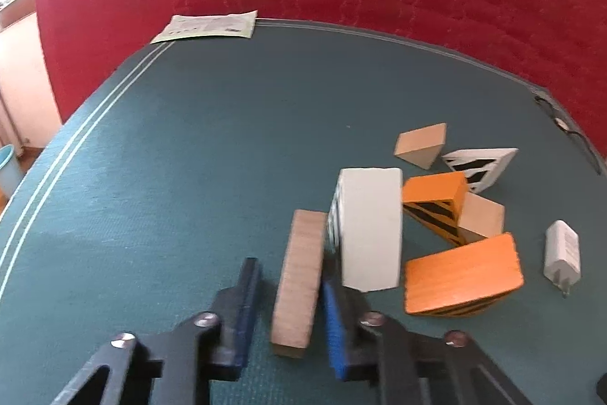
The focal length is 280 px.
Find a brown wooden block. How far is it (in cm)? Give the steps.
Location: (298, 277)
Opposite edges: (279, 279), (319, 287)
Apparent size = √((319 - 279)² + (287 - 279)²) = 41 px
Real size ≈ 1.5 cm
Depth = focal length · real size / apparent size = 280 · 1.5 / 41 = 10.2 cm
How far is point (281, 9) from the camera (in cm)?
40.1
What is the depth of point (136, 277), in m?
0.124
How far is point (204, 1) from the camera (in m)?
0.391
